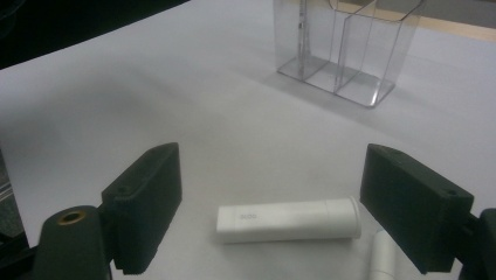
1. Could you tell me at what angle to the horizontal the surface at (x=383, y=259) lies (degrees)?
4
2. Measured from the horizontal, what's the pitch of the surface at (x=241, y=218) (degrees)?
3
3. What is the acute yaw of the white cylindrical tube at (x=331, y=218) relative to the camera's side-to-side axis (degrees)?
0
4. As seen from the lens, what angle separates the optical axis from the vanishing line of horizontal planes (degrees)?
45
